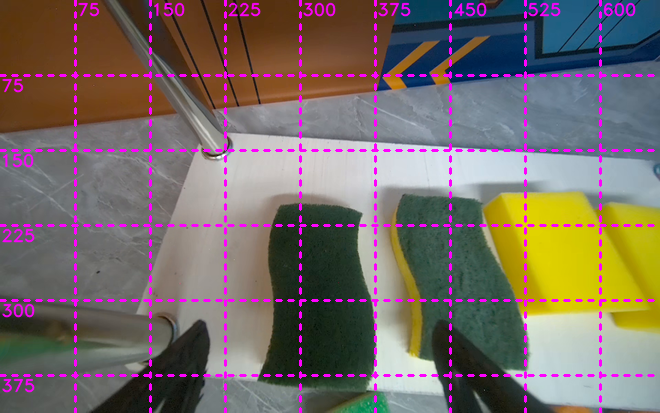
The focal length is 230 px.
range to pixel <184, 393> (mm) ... 78
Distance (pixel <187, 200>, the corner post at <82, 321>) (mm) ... 120
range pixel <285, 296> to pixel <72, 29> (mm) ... 370
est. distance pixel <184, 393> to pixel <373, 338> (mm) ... 110
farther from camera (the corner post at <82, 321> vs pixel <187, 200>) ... pixel <187, 200>
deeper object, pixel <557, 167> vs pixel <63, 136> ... pixel <63, 136>
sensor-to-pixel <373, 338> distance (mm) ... 150
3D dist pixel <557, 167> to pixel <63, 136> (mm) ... 612
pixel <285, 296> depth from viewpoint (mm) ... 153
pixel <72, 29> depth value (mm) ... 260
